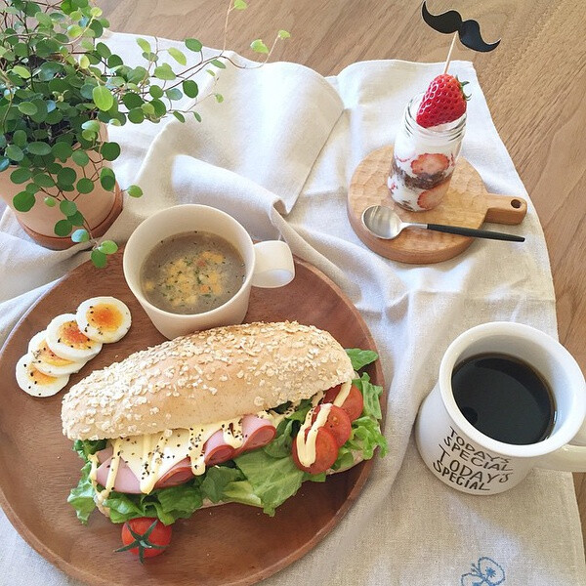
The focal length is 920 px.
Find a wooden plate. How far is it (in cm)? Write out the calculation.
Pixel: (449, 211)
Opposite edges: (348, 205), (522, 219)
Apparent span = sqrt((522 - 348)**2 + (219 - 205)**2) = 175 px
Real span ~ 14.4 cm
Distance = focal length * real span / apparent span = 920 * 14.4 / 175 = 75.7 cm
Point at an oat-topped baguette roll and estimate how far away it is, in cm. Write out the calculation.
Pixel: (204, 380)
Opposite edges: (62, 413), (343, 349)
Apparent span = sqrt((343 - 62)**2 + (413 - 349)**2) = 288 px
Real span ~ 20.7 cm
Distance = focal length * real span / apparent span = 920 * 20.7 / 288 = 66.1 cm
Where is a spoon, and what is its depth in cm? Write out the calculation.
Pixel: (394, 227)
Opposite edges: (362, 219), (523, 238)
Apparent span = sqrt((523 - 362)**2 + (238 - 219)**2) = 162 px
Real span ~ 13.2 cm
Distance = focal length * real span / apparent span = 920 * 13.2 / 162 = 75.0 cm
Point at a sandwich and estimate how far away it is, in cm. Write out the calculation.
Pixel: (220, 421)
Opposite edges: (76, 450), (381, 389)
Apparent span = sqrt((381 - 76)**2 + (450 - 389)**2) = 311 px
Real span ~ 22.1 cm
Distance = focal length * real span / apparent span = 920 * 22.1 / 311 = 65.4 cm
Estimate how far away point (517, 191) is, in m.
0.776
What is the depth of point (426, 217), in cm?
75.5
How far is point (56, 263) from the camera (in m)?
0.742
